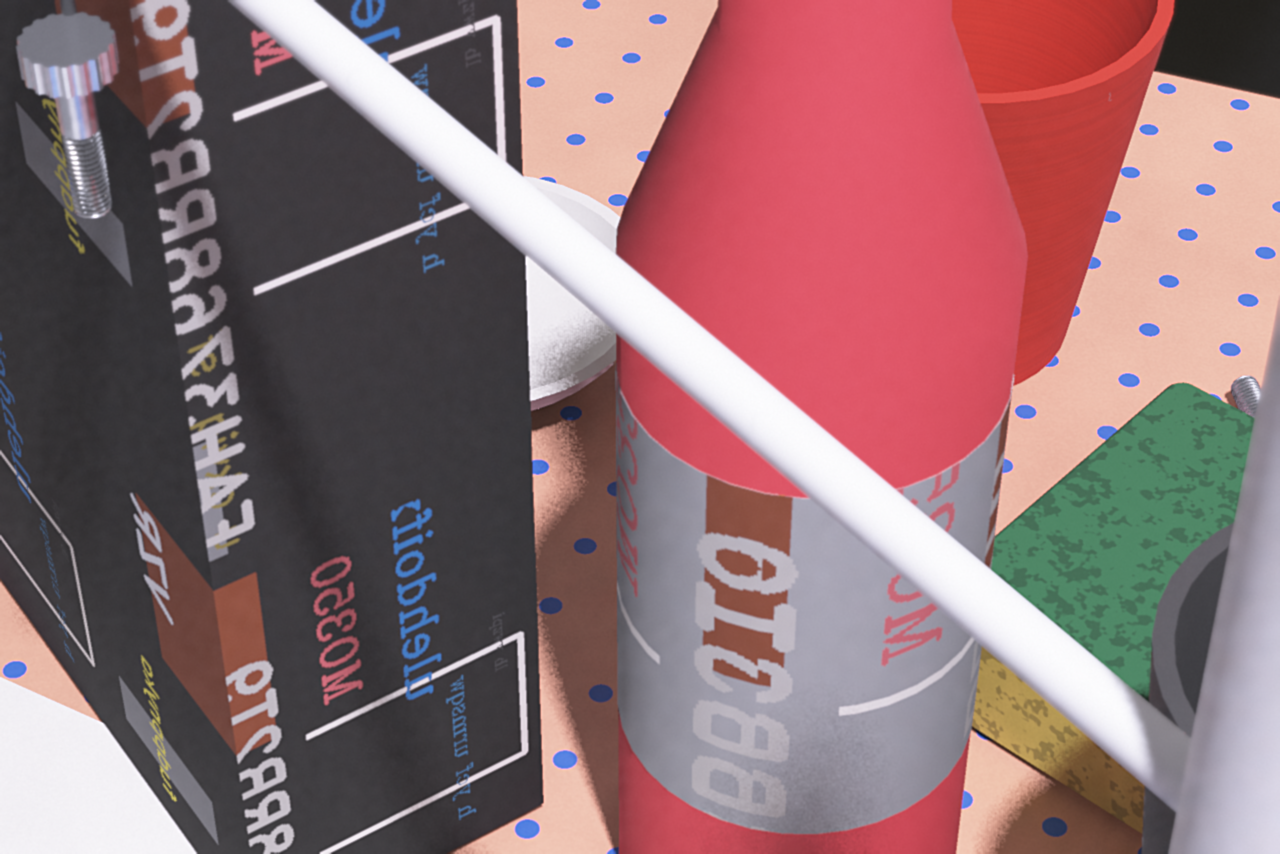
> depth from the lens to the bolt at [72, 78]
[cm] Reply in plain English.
In this image, the depth of the bolt at [72, 78] is roughly 34.8 centimetres.
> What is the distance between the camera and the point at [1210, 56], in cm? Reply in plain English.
Relative to the camera, the point at [1210, 56] sits at a depth of 198.1 centimetres.
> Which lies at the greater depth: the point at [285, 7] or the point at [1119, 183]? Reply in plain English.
Given the point at [285, 7] and the point at [1119, 183], the farther one from the lens is the point at [1119, 183].
